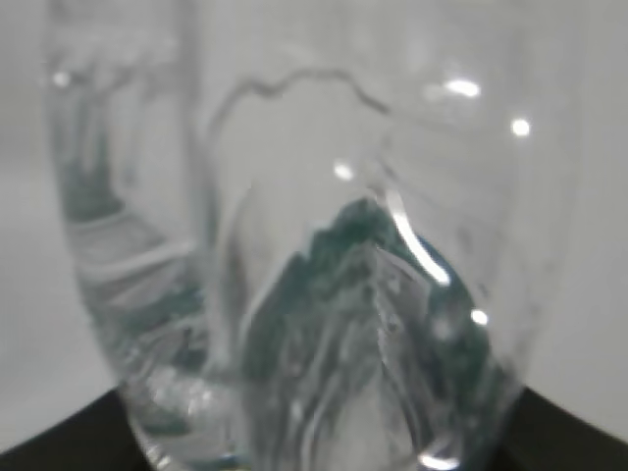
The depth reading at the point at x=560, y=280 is 0.353 metres.
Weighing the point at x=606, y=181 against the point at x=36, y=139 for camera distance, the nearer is the point at x=36, y=139.
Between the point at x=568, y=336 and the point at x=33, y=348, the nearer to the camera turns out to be the point at x=33, y=348.
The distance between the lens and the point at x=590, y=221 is 0.365 metres.
